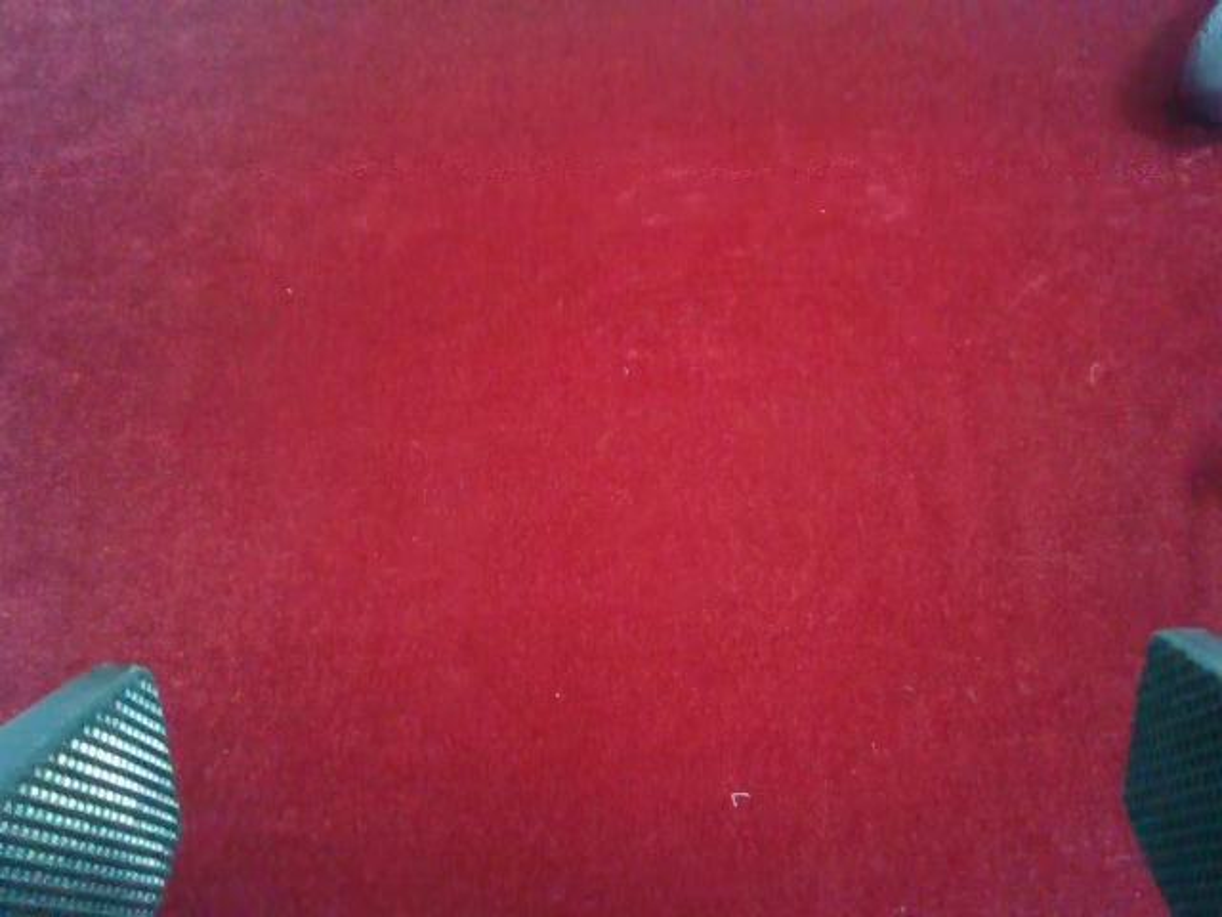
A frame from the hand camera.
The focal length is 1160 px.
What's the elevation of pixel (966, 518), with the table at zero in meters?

0.000 meters

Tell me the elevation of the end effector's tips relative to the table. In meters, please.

0.244 meters

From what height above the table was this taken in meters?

0.360 meters

